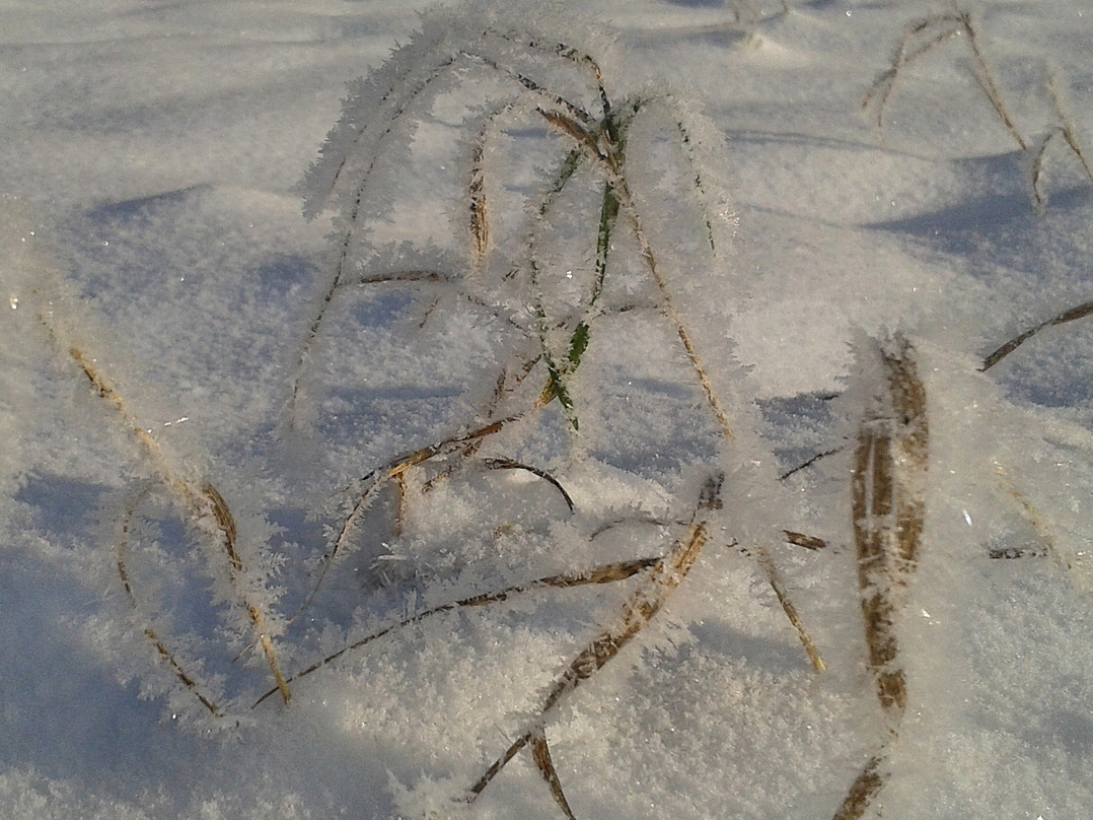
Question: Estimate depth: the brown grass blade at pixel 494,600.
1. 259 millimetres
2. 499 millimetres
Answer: 1

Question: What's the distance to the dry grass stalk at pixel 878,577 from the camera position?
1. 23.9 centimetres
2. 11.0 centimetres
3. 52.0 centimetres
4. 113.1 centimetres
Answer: 1

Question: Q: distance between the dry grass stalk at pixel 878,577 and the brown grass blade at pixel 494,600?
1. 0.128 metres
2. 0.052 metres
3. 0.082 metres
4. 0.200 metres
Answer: 3

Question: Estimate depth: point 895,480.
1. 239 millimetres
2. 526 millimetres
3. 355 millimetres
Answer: 1

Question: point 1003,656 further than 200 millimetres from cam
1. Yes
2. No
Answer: 1

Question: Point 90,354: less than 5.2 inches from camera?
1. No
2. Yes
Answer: 1

